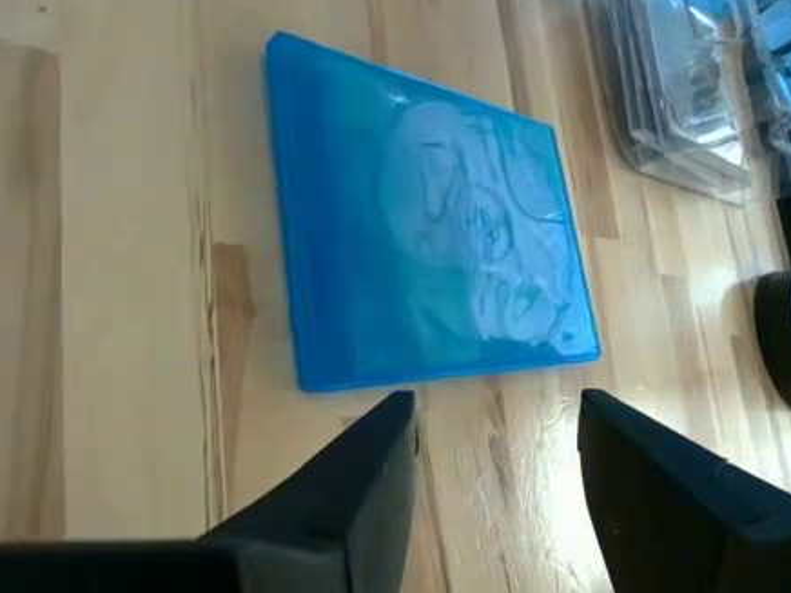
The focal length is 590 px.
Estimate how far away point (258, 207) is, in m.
0.21
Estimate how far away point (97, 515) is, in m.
0.16
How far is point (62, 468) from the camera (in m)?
0.15
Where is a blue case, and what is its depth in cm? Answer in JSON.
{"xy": [438, 285], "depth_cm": 25.2}
